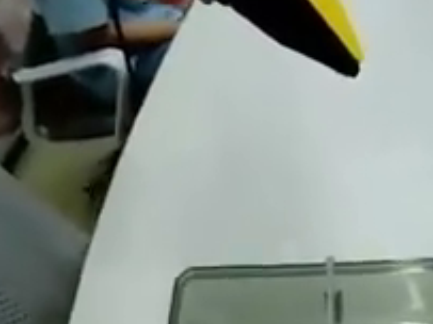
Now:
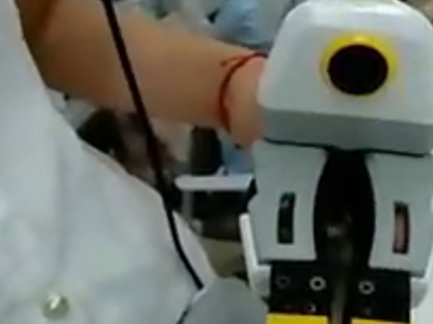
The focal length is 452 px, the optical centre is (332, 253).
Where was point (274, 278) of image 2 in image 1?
moved
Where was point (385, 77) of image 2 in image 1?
moved
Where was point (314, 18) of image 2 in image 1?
moved
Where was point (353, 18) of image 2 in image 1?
moved
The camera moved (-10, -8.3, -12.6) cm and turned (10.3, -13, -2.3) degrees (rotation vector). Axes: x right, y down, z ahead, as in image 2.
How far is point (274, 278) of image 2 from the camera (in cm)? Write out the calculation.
In image 1: it moved, so can't triangulate
Depth ≈ 15.6 cm
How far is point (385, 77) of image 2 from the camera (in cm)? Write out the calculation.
In image 1: it moved, so can't triangulate
Depth ≈ 15.7 cm
